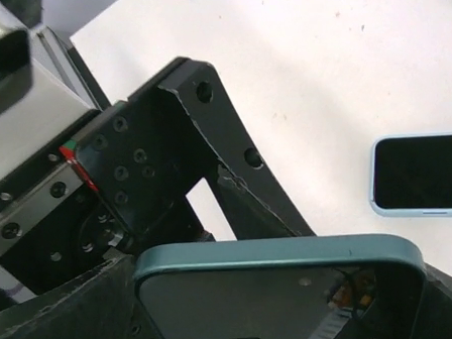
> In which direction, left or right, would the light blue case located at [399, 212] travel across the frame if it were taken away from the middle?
right
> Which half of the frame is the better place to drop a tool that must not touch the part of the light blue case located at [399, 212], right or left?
left
